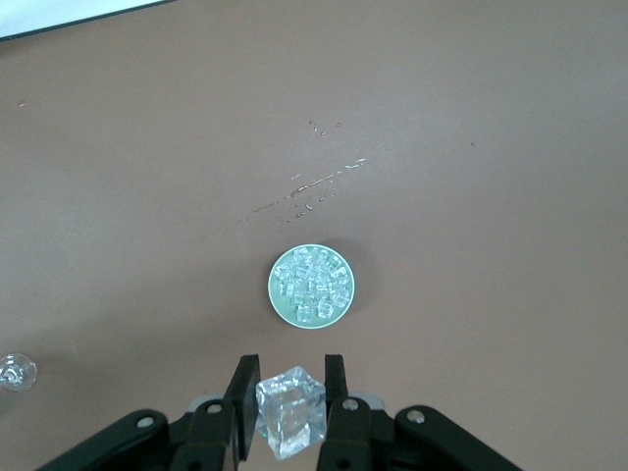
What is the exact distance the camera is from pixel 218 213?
631 millimetres

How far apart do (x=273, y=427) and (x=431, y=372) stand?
1.906 feet

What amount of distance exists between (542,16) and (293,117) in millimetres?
427

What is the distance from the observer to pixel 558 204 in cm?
63.1

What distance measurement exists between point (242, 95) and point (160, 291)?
0.355 metres

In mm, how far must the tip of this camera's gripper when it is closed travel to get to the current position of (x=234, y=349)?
526

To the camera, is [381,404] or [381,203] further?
[381,203]

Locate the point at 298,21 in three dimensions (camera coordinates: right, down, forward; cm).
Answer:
(-2.8, -34.4, 60.0)

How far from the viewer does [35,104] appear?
613mm

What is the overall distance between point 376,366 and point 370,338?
53 mm

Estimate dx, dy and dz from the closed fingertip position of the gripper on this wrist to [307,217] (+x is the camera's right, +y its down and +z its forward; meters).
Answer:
(-0.003, -0.092, 0.469)

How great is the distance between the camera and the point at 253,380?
0.143m

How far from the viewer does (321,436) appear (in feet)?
0.496

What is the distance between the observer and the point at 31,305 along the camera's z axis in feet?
2.120

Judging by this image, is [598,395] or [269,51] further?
[598,395]

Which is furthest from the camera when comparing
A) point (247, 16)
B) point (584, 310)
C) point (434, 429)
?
point (584, 310)

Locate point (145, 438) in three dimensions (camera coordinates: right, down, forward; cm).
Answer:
(-4.6, 5.4, 10.2)

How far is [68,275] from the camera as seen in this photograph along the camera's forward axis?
2.103 ft

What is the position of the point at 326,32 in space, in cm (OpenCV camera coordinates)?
(1.6, -32.6, 60.2)

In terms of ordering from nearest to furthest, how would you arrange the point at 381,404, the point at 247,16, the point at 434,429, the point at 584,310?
the point at 434,429, the point at 381,404, the point at 247,16, the point at 584,310

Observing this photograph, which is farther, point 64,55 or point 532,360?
point 532,360

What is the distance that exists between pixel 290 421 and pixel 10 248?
708mm

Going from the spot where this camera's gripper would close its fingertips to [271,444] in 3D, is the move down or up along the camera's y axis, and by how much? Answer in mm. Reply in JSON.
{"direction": "down", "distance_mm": 22}

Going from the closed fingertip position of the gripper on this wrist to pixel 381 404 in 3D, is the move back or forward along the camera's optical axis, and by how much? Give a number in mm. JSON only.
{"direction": "back", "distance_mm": 21}

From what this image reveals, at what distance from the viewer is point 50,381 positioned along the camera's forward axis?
0.660 m

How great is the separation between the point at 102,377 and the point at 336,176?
53.5 cm

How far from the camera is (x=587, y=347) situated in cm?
65.6
